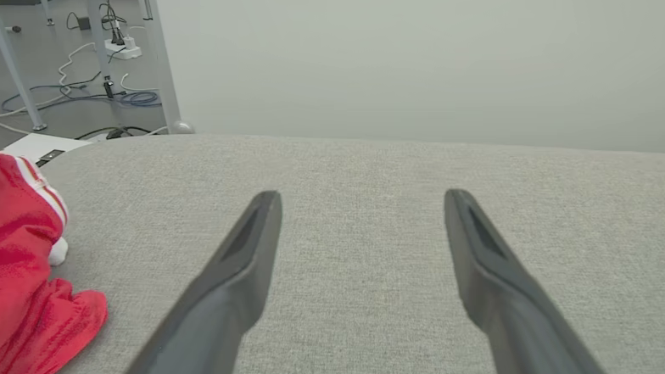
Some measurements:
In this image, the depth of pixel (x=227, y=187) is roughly 379 millimetres.
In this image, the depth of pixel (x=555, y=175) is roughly 399 millimetres.
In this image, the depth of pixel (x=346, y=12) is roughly 599 millimetres.
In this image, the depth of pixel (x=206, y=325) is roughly 71 millimetres.
